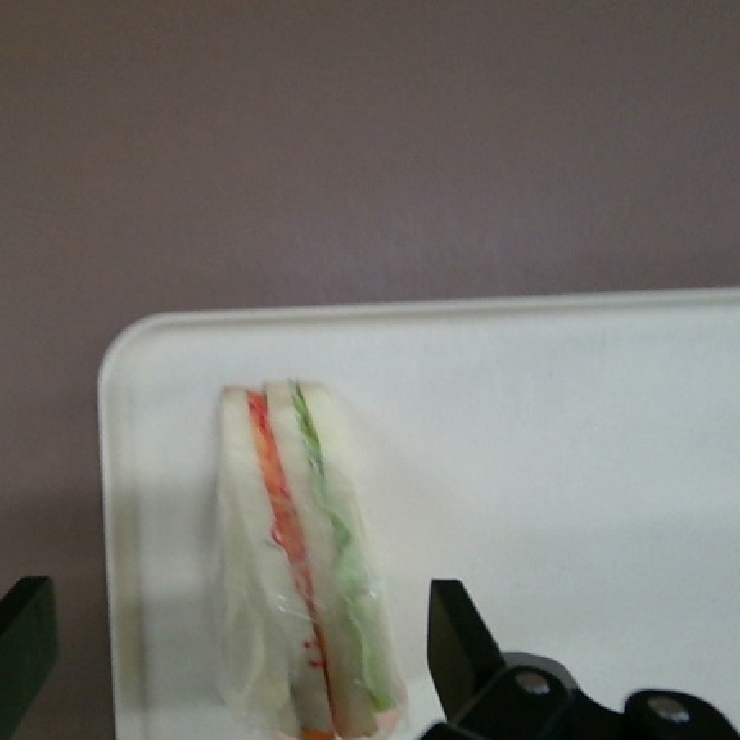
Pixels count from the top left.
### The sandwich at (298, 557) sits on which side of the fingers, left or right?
Hmm, right.

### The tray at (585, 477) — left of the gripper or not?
no

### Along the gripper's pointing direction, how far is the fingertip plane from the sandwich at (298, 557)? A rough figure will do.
10 centimetres in the pointing direction.

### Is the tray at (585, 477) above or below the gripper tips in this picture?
The tray at (585, 477) appears above the gripper tips in the picture.

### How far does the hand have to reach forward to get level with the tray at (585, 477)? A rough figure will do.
Estimated 12 centimetres.

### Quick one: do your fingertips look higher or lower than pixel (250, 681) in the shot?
In the shot, the fingertips appear higher than pixel (250, 681).

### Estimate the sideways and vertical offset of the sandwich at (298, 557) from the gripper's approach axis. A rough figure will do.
Go 1 centimetre to the right and 4 centimetres down.

